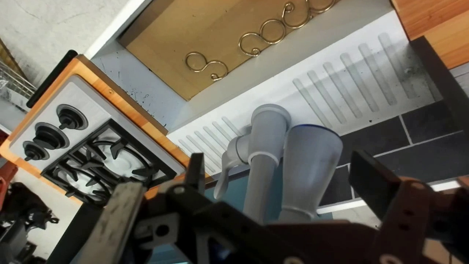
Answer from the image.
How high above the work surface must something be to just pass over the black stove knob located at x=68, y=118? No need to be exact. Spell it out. Five centimetres
